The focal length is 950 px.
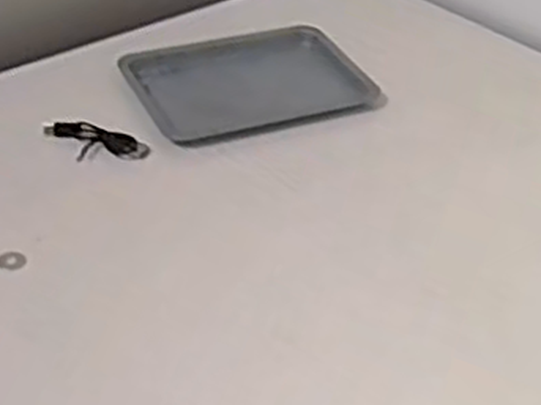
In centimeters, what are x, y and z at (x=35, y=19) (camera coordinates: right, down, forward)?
(-19.1, -15.2, 83.5)

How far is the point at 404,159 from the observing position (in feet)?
2.135

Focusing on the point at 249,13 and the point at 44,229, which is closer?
the point at 44,229

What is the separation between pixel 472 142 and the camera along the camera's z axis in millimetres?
661

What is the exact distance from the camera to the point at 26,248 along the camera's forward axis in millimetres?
582

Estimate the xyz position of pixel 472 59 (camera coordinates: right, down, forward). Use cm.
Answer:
(16.3, -11.5, 74.7)

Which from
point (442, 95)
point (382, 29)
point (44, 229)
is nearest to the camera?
point (44, 229)

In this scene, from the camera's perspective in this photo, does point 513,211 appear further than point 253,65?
No

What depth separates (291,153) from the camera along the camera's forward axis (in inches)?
26.19

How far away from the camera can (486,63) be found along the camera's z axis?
743 millimetres

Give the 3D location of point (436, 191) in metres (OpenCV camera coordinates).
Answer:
(0.111, -0.007, 0.623)

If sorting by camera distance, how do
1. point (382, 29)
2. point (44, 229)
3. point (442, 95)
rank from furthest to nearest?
point (382, 29)
point (442, 95)
point (44, 229)

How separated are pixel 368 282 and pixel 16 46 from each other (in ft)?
1.372

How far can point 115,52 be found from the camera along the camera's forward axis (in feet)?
2.453

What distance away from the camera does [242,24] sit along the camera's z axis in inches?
31.81

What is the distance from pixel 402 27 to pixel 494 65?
0.304 feet

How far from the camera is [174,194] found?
2.073 feet

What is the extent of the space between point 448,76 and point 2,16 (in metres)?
0.365

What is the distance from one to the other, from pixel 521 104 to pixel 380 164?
0.438 feet

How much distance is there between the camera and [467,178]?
630 millimetres

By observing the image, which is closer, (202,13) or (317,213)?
(317,213)

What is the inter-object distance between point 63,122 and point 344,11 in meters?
0.279

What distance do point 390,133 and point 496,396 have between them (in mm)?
253
